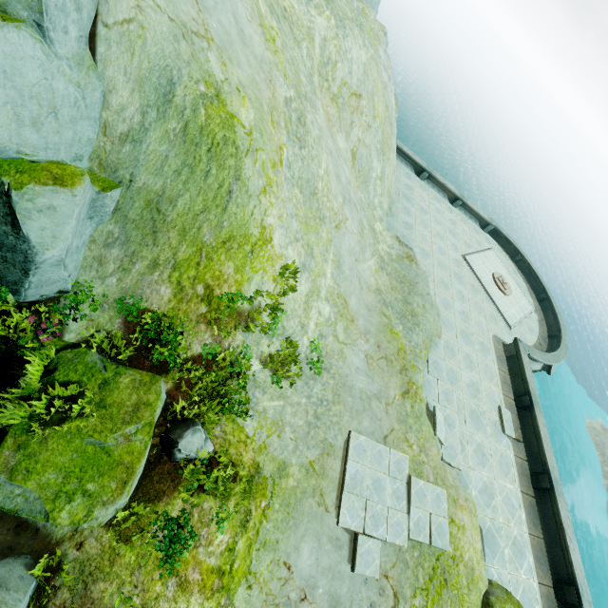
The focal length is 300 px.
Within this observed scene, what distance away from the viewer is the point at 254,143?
21.0 ft

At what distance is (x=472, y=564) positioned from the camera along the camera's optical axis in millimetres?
9445

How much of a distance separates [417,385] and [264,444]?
6.99m

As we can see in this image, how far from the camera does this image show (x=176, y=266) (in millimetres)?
6609

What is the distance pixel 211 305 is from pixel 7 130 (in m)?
4.46

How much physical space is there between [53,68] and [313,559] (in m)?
10.3

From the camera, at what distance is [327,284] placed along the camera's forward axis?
10578 mm

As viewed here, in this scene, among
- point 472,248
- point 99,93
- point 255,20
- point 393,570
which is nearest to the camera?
point 99,93

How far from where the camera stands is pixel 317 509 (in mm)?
7801

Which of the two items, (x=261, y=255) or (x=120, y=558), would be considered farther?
(x=261, y=255)

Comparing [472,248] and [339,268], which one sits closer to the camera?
[339,268]

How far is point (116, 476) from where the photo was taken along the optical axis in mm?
5105

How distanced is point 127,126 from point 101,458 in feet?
18.4

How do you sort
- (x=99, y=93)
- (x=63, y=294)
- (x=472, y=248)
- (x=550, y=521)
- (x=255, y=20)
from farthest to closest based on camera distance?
1. (x=472, y=248)
2. (x=550, y=521)
3. (x=255, y=20)
4. (x=63, y=294)
5. (x=99, y=93)

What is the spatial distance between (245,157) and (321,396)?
6.81 metres

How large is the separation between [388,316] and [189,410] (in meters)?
9.04

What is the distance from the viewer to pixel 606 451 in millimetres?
40656

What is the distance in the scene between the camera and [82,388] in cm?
541

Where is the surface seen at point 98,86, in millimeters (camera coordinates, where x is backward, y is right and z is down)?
(-4617, -3124, -3297)

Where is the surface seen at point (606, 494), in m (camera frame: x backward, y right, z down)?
(-37.03, 36.86, 23.20)

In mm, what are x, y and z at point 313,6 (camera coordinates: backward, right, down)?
(-11375, 373, -11144)

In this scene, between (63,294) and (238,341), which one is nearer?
(63,294)

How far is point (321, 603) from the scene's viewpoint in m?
6.95
